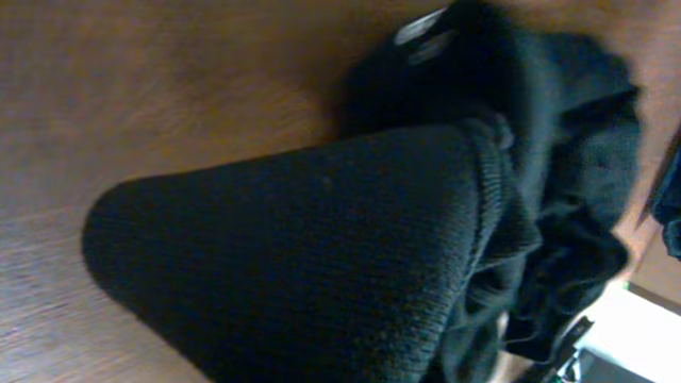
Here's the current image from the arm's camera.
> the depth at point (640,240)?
701 mm, roughly.
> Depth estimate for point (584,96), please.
It's roughly 217 mm from the lens.
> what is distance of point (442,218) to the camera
I'd say 61 mm.
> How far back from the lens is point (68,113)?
Estimated at 82 mm.
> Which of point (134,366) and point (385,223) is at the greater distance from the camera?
It would be point (134,366).
